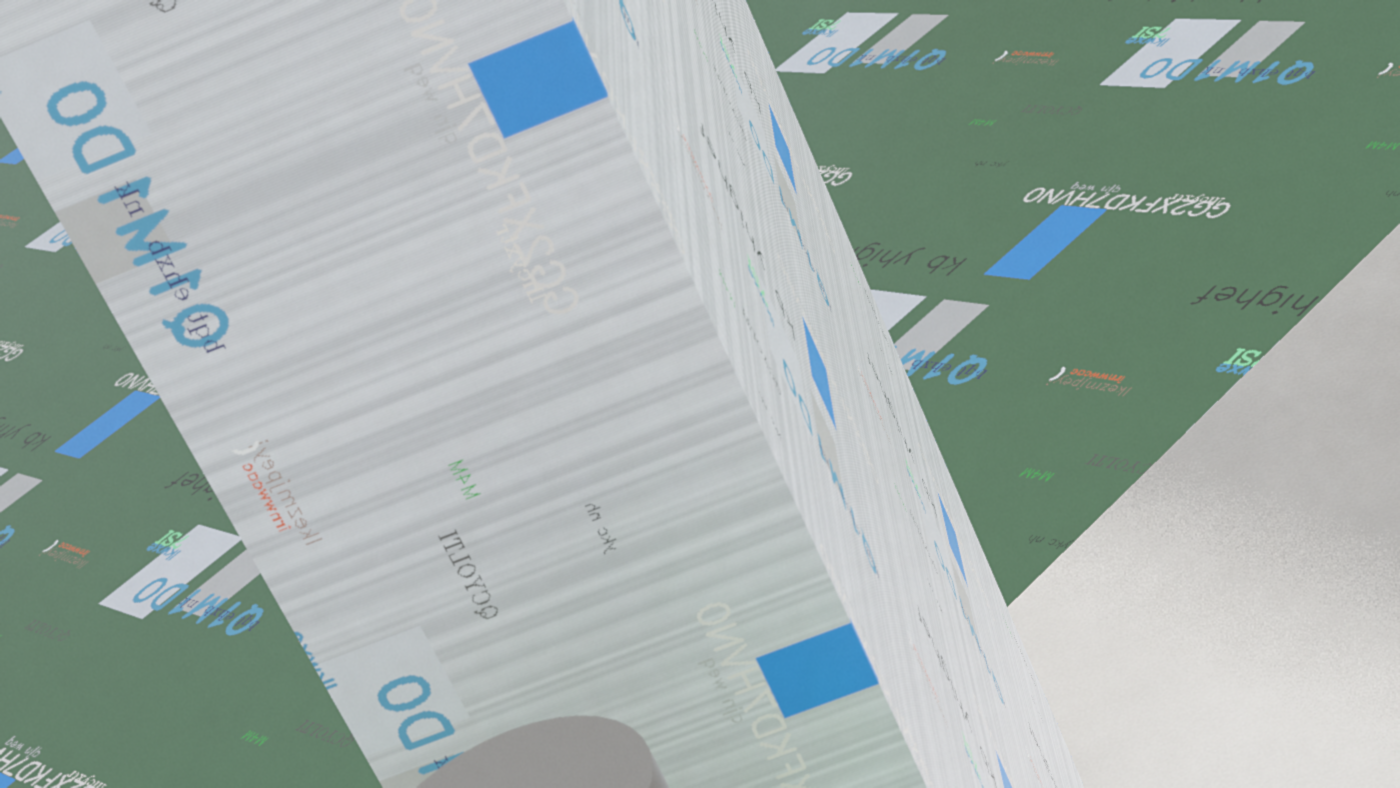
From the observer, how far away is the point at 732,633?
323mm

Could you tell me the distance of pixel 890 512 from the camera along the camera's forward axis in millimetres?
407

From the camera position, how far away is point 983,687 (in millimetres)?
443

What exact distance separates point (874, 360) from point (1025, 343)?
1.550 metres

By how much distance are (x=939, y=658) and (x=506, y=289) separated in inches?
4.65

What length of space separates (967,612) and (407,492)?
0.169 metres

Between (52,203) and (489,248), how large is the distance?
0.044 metres

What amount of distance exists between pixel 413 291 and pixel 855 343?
157 mm

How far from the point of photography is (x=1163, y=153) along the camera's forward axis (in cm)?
216.9

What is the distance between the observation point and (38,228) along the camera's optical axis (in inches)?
120.45

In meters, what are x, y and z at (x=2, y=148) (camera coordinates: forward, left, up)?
(3.353, 0.798, 0.281)

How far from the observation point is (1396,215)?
1.954m

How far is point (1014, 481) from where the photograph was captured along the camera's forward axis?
6.106 ft

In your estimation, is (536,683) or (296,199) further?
(536,683)

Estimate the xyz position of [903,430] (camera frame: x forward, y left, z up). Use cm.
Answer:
(47.4, -3.3, -0.6)

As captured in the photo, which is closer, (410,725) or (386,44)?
(386,44)

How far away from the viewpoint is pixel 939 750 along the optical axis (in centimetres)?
35.8

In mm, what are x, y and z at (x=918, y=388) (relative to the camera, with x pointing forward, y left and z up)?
(2014, -150, 4)

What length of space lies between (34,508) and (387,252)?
2.210 meters

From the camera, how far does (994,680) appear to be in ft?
1.524

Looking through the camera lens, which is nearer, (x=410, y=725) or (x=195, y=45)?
(x=195, y=45)
